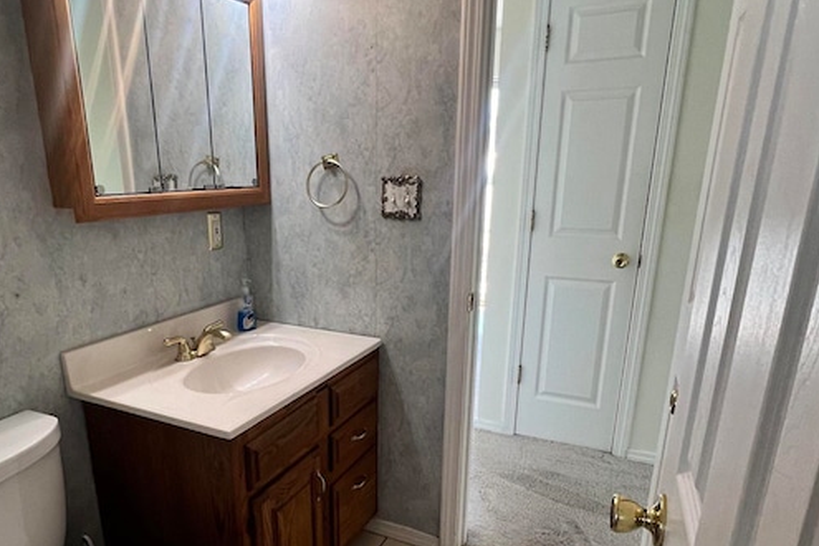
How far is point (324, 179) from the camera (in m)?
1.85
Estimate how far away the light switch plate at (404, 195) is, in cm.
176.5
